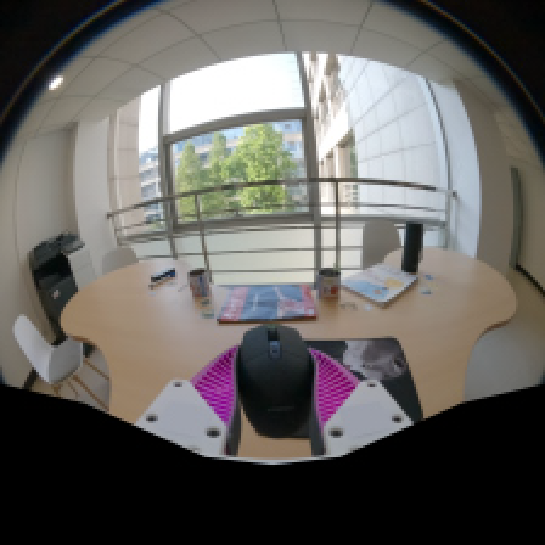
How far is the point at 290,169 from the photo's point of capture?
1782 millimetres

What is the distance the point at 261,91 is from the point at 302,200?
4.063ft

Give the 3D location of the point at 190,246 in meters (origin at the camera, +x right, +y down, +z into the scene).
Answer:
(-0.880, -0.267, 2.168)

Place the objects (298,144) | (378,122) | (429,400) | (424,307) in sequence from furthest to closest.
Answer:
(378,122)
(298,144)
(424,307)
(429,400)

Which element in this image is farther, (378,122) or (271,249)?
(378,122)

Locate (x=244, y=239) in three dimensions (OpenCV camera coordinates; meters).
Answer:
(-0.276, -0.314, 2.054)

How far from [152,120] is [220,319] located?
3.034 meters

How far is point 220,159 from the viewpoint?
1.827 metres

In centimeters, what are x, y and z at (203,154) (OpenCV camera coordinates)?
(-70.2, -118.1, 182.9)

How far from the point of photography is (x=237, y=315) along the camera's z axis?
600 mm

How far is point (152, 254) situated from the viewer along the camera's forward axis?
2.256 meters

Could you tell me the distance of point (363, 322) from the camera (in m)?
0.523

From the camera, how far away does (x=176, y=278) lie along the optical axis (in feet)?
2.962

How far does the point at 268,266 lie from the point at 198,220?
846 millimetres

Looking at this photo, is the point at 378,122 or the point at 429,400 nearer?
the point at 429,400

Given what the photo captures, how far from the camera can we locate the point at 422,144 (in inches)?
71.50

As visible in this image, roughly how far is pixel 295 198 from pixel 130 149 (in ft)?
8.253

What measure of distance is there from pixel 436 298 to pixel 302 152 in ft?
5.480

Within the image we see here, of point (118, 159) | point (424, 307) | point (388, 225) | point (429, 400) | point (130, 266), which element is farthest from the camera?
point (118, 159)

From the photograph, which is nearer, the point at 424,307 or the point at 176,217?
the point at 424,307

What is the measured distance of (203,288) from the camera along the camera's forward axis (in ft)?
2.342

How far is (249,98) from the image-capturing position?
1553 millimetres

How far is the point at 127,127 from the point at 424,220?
4058 mm
